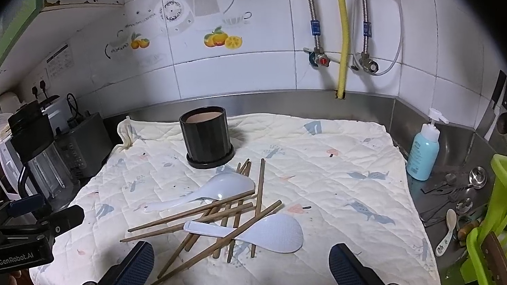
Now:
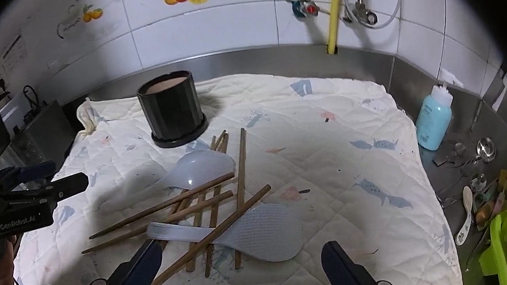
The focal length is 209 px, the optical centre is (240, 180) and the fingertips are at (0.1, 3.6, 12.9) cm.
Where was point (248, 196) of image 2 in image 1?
[263, 208]
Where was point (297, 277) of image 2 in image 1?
[296, 265]
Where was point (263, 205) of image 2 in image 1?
[274, 215]
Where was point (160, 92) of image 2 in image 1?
[200, 122]
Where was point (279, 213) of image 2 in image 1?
[286, 221]
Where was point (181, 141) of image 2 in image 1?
[212, 164]
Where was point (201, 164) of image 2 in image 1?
[228, 183]
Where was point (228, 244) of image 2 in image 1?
[246, 240]
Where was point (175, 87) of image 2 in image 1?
[213, 120]
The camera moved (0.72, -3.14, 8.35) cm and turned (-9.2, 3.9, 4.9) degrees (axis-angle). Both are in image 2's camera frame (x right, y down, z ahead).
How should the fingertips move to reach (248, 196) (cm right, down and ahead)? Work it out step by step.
Same point in image 1: (263, 208)
Lens distortion: small
Without the rotation = (263, 208) rotated by (9.2, -3.9, -4.9) degrees = (249, 173)
Parallax in y = 173 − 196 = -23 px
Pixels from centre = 173 − 180 = -7 px
Depth = (focal length × move down − pixels from centre × move ahead) ÷ parallax = (209 × (-3.14) − (-7) × 8.35) ÷ (-23) = (-656.26 − (-58.45)) ÷ (-23) = -597.81 ÷ (-23) = 26.0 cm
Right of the camera = (x − centre x) × depth ÷ focal length = (248 − 240) × 26.0 ÷ 209 = 1.0 cm
Down from the camera = (y − centre y) × depth ÷ focal length = (196 − 180) × 26.0 ÷ 209 = 2.0 cm
Offset = (right, down, depth) − fingertips = (1.0, 2.0, 26.0) − (0.1, 3.6, 12.9) = (0.9, -1.6, 13.1) cm
Would the fingertips close on that exact spot? no
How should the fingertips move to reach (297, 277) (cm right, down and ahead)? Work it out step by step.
Same point in image 1: (296, 265)
Lens distortion: large, but it has little effect on this depth
Without the rotation = (296, 265) rotated by (9.2, -3.9, -4.9) degrees = (284, 223)
Parallax in y = 223 − 277 = -54 px
Pixels from centre = 223 − 180 = 43 px
Depth = (focal length × move down − pixels from centre × move ahead) ÷ parallax = (209 × (-3.14) − 43 × 8.35) ÷ (-54) = (-656.26 − 359.05) ÷ (-54) = -1015.31 ÷ (-54) = 18.8 cm
Right of the camera ≈ 5.8 cm
Down from the camera ≈ 9.6 cm
Offset = (right, down, depth) − fingertips = (5.8, 9.6, 18.8) − (0.1, 3.6, 12.9) = (5.7, 6.0, 5.9) cm
Would the fingertips close on that exact spot? no
